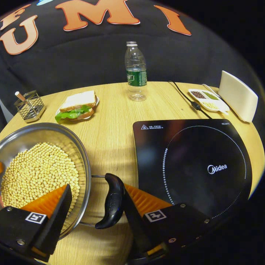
Is the separation between the point at [119, 136] and the camera under 200 millimetres? (Y/N) N
the cooktop at [191, 162] vs the point at [63, 99], which is further away the point at [63, 99]
Pick the farther one: the point at [119, 148] or the point at [180, 131]. the point at [119, 148]
Range to the point at [26, 67]? 343 millimetres
What's the distance between the cooktop at [191, 162] and the point at [107, 157]? 169 millimetres
Estimate the camera's range to the point at [107, 157]. 243 millimetres
How much distance separates the camera from the point at [111, 142]? 272 millimetres
I want to know how far the point at [119, 148] is from the point at [63, 99]. 384 millimetres
